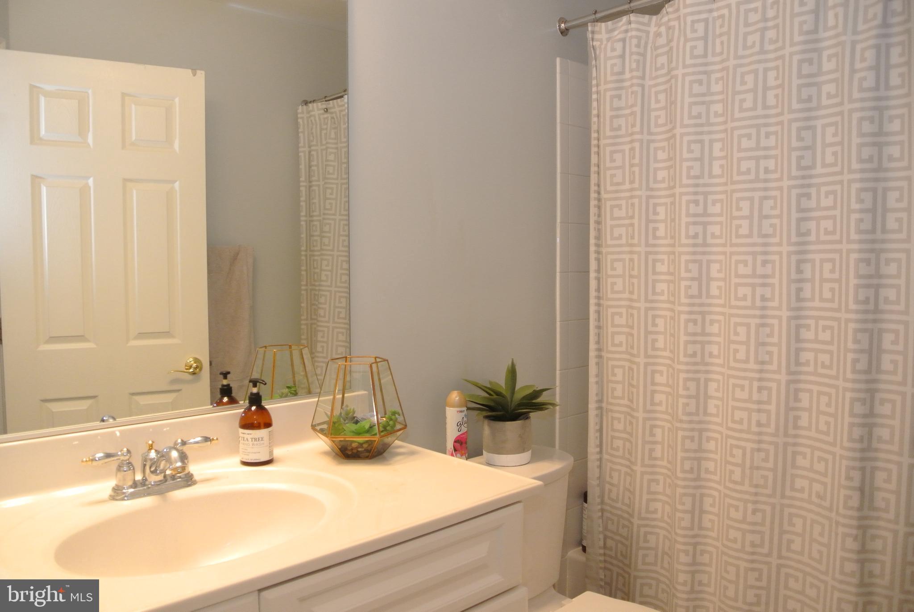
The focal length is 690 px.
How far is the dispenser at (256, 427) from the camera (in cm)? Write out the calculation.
Endpoints: (254, 378), (256, 465)
Physical size ≈ 17.8 cm
Size in pixels = √((256 − 254)² + (465 − 378)²) = 87 px
Distance = focal length × physical size / size in pixels = 690 × 17.8 / 87 = 141.2 cm
